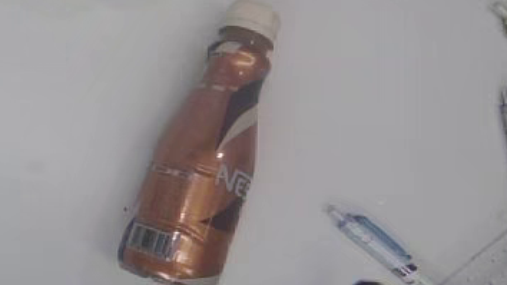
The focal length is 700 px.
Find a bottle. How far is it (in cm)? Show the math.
Pixel: (199, 174)
Edge pixels: (162, 282), (257, 4)
Apparent span = sqrt((257 - 162)^2 + (282 - 4)^2) = 294 px
True span: about 16.1 cm
Distance = focal length * true span / apparent span = 700 * 16.1 / 294 = 38.3 cm
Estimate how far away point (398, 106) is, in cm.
44.2
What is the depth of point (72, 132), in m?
0.414
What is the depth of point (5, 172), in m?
0.407
